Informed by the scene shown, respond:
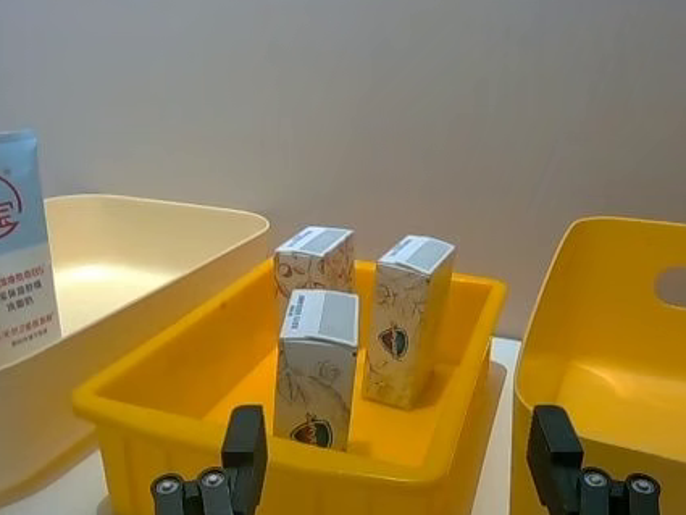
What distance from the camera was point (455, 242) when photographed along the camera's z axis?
523 mm

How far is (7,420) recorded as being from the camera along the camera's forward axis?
31.6 centimetres

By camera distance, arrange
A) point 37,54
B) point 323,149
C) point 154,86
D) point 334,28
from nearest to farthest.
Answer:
point 334,28 → point 323,149 → point 154,86 → point 37,54

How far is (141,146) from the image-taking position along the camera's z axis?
617mm

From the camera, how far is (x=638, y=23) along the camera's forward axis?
42.8cm

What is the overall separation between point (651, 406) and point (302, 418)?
0.885 feet

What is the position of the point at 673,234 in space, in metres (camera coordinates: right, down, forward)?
(0.226, -0.015, 0.426)

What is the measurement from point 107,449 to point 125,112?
1.305 ft

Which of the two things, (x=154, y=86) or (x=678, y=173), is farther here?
(x=154, y=86)

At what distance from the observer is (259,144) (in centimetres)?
56.7

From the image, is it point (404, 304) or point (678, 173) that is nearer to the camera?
point (404, 304)

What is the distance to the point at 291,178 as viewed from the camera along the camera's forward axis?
565 mm

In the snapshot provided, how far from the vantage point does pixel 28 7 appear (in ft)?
2.02

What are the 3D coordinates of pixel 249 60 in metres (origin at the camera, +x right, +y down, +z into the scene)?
(-0.078, -0.165, 0.547)

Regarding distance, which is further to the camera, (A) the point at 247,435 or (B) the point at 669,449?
(B) the point at 669,449

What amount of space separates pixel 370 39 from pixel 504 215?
0.565ft

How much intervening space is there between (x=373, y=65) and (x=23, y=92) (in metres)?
0.38

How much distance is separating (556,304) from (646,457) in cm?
19.6

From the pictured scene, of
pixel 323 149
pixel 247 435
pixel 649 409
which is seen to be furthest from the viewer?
pixel 323 149

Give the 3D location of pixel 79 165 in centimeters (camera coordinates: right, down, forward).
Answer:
(-26.6, -9.3, 65.5)

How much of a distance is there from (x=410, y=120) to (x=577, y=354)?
22.2cm

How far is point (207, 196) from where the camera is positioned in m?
0.61

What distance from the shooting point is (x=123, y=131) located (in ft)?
2.04
